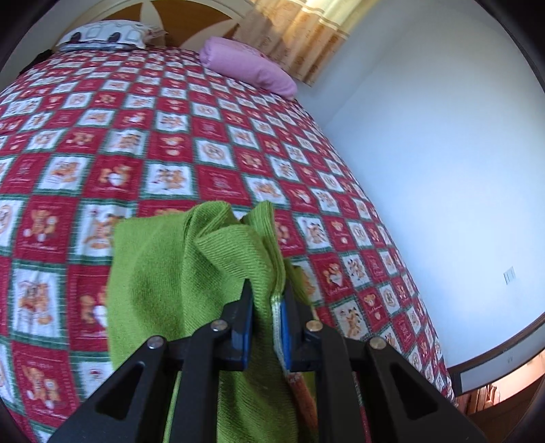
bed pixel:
column 143, row 143
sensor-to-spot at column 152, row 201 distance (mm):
266
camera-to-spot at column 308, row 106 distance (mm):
1642
